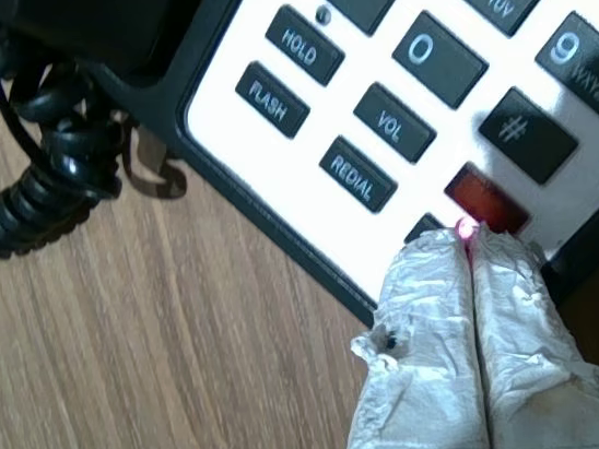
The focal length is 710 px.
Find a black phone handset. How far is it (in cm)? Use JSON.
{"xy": [49, 21], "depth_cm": 12.3}
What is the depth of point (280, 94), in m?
0.132
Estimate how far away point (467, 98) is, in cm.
12.1
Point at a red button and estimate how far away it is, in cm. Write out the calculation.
Location: (472, 190)
Endpoints: (456, 176), (518, 230)
Size in the image = √((518 − 456)² + (230 − 176)²) = 82 px
Actual size ≈ 1.5 cm
Distance from the camera = focal length × actual size ÷ size in the image = 710 × 1.5 ÷ 82 = 13.0 cm
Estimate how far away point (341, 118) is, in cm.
13.0
